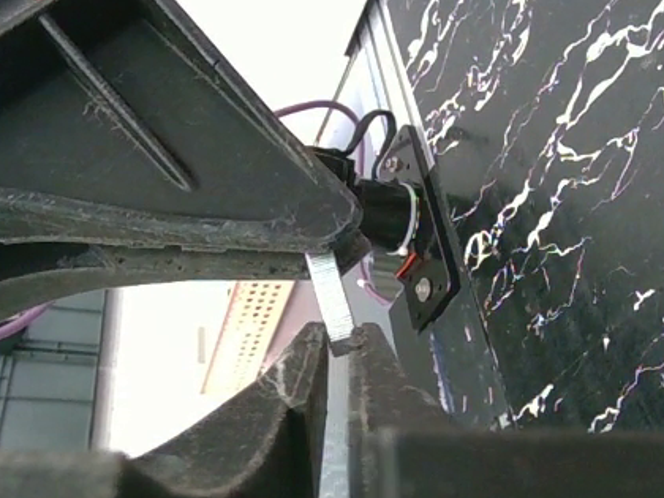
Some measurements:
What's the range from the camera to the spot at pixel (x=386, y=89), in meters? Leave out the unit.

0.731

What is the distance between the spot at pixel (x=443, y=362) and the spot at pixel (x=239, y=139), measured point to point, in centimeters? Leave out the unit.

41.9

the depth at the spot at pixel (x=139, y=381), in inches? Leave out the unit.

52.7

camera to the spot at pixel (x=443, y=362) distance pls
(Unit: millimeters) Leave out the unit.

538

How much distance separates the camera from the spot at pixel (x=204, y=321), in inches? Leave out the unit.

46.9

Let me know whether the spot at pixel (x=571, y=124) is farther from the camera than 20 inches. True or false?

False.

